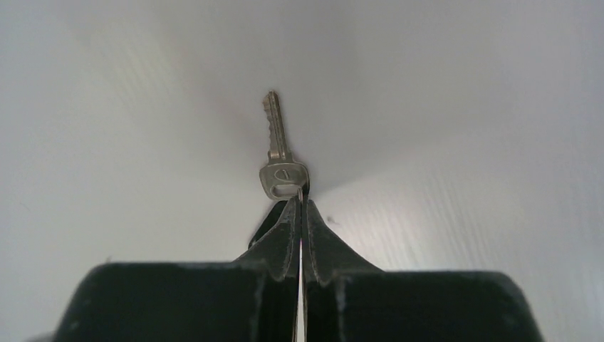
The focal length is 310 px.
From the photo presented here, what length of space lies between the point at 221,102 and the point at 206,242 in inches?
3.28

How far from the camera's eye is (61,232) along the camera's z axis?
188 millimetres

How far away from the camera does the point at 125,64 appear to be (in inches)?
5.52

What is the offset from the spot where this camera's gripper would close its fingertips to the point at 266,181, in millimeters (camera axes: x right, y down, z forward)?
(-17, -12, 3)

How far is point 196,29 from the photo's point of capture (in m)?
0.131

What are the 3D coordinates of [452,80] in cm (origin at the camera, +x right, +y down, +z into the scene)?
(6.2, -3.8, 12.7)

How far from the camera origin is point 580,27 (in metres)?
0.114

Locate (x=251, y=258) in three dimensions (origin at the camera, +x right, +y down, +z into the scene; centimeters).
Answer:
(-1.4, 2.3, 8.0)

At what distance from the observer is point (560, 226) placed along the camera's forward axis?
147mm

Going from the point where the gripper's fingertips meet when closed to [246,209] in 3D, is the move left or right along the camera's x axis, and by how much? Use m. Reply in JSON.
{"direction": "left", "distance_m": 0.029}

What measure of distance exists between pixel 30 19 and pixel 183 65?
0.236 ft

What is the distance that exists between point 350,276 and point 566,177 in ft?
0.508

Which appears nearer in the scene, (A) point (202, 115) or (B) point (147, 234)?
(A) point (202, 115)

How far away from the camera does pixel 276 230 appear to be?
10.3 cm

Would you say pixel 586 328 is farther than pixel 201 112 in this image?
Yes

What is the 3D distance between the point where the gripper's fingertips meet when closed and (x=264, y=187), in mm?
21

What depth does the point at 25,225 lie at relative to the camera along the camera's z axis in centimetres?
19.0

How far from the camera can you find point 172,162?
0.520ft

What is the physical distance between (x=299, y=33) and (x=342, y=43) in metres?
0.018

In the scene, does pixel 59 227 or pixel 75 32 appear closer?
pixel 75 32

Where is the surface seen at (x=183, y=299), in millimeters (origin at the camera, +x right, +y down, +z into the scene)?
(-12, 13, 31)

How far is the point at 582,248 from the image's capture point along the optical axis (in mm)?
151

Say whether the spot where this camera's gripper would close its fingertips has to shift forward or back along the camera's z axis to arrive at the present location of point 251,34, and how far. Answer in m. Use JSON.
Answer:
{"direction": "back", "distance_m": 0.021}

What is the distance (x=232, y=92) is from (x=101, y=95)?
6.7 centimetres

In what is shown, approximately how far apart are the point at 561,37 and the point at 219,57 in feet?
0.449
